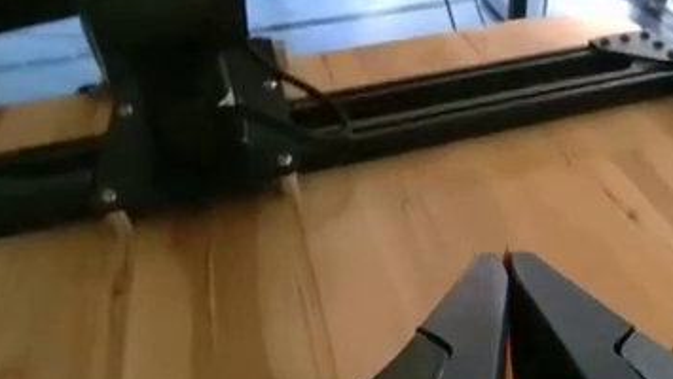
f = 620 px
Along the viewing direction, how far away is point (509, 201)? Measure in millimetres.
Point (509, 201) sits about 382 millimetres away.
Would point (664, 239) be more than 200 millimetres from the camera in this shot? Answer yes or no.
Yes
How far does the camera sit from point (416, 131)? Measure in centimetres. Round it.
Maybe 44 centimetres.
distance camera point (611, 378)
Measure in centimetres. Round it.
I'd say 6 centimetres.
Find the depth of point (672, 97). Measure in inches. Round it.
18 inches from the camera.
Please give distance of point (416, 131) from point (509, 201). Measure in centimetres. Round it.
Close to 9 centimetres.
